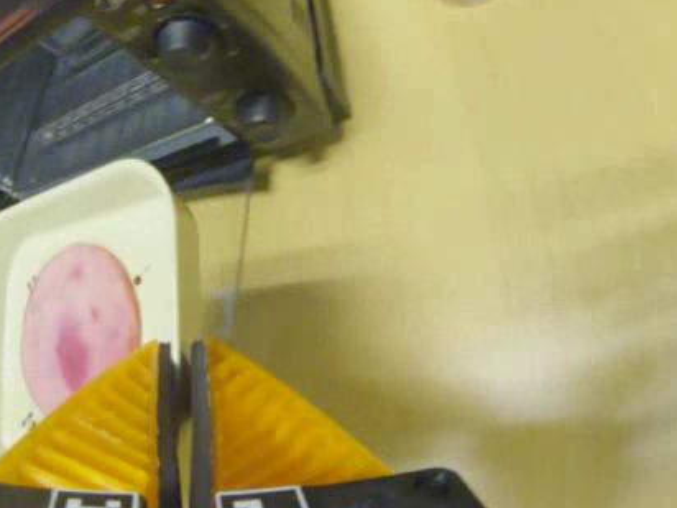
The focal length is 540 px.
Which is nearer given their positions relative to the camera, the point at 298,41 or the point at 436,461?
the point at 436,461

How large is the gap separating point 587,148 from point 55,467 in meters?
0.293

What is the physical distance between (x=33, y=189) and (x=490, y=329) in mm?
395

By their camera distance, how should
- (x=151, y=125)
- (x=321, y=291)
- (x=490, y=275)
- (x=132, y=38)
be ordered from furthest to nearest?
(x=151, y=125) > (x=321, y=291) > (x=490, y=275) > (x=132, y=38)

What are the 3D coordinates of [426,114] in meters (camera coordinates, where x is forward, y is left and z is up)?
(0.335, -0.061, 0.099)

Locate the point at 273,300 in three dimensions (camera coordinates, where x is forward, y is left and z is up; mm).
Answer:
(341, 40, -34)

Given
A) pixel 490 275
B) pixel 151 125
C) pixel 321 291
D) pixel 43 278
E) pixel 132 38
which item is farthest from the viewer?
pixel 151 125

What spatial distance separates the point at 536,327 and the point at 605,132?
12.6 centimetres

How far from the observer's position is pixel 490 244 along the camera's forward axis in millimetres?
288

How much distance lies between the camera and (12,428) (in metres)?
0.180

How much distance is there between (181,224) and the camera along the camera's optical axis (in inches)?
6.40

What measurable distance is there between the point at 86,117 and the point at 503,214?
368mm

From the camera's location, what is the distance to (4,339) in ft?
0.655

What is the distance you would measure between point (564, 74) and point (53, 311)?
12.36 inches

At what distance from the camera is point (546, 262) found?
0.269m

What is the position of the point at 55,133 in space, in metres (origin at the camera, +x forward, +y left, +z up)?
(0.434, 0.266, 0.124)

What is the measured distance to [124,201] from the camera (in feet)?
0.607

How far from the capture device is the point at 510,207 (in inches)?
11.37

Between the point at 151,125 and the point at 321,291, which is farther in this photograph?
the point at 151,125

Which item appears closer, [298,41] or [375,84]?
[298,41]

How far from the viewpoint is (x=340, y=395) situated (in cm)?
29.6

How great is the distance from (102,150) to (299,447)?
38.1 cm

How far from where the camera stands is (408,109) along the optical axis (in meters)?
0.344
